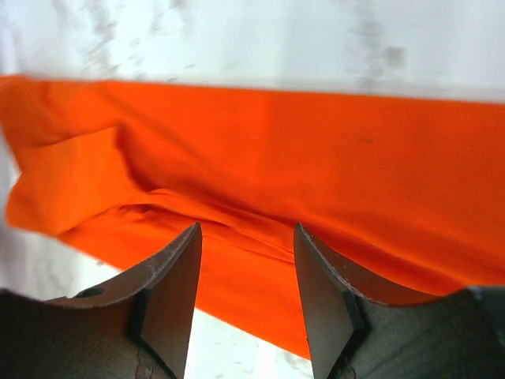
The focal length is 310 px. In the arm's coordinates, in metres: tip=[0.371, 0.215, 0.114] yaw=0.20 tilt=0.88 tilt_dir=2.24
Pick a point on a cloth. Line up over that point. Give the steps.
Cloth: at (395, 179)
Spot straight below the gripper: (307, 205)
Gap right in the image: about 0.058 m
Gap up in the image: about 0.022 m
Image right, in the arm's axes = (cos(yaw), sin(yaw)) = (cos(0.20), sin(0.20)) = (0.980, 0.199)
Image up, in the arm's axes = (-sin(yaw), cos(yaw)) = (-0.199, 0.980)
Move = gap right * image right + gap up * image up = 0.058 * (0.980, 0.199) + 0.022 * (-0.199, 0.980) = (0.052, 0.033) m
Target = tip + move = (0.371, 0.215) + (0.052, 0.033) = (0.423, 0.248) m
Length of the move = sqrt(0.052^2 + 0.033^2) = 0.062 m
Lined up before the move (within 0.02 m)? 0.062 >= 0.02, so no
